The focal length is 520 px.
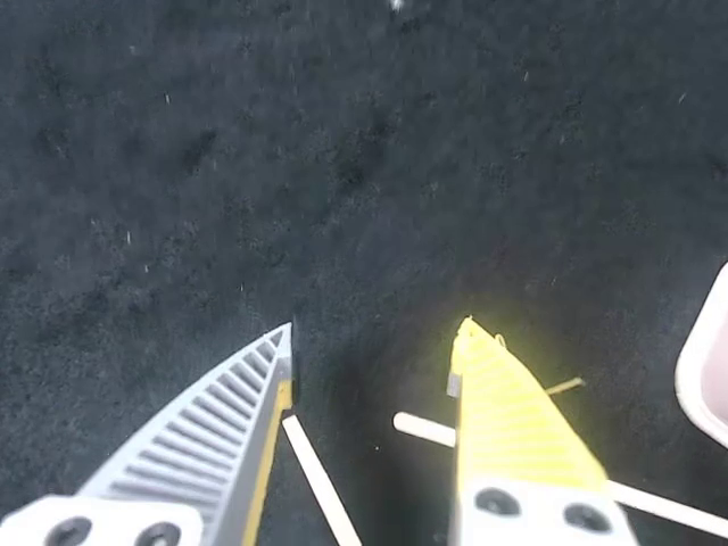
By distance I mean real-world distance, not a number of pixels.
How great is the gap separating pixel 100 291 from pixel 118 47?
0.268 feet

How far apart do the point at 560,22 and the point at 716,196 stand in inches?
3.51

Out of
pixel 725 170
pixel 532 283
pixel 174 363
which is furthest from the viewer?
pixel 725 170

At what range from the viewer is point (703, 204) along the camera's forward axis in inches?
7.69

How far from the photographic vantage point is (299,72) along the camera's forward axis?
180mm

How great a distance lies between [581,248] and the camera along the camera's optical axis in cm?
18.4

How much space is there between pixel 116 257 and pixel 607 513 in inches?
5.64

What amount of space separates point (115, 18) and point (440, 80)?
0.113 meters

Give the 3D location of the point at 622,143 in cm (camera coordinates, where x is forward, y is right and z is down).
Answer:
(19.5, 10.2, -4.5)

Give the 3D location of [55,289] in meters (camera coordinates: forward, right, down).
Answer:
(0.155, -0.088, 0.007)

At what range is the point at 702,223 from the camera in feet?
0.635

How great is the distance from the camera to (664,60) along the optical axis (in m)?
0.206

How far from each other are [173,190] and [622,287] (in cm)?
15.7

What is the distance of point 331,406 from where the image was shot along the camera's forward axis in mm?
160

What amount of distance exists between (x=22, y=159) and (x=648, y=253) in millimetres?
213

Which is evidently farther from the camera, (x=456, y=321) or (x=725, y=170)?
(x=725, y=170)

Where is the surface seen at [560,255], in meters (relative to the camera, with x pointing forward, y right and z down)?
(0.182, 0.074, -0.003)

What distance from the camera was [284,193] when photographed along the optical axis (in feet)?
0.561

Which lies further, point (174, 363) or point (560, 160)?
point (560, 160)

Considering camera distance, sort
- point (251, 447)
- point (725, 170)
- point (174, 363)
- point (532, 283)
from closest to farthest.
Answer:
point (251, 447) → point (174, 363) → point (532, 283) → point (725, 170)

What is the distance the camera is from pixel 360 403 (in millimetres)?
162

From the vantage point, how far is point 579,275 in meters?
0.182

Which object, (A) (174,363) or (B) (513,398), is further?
(A) (174,363)
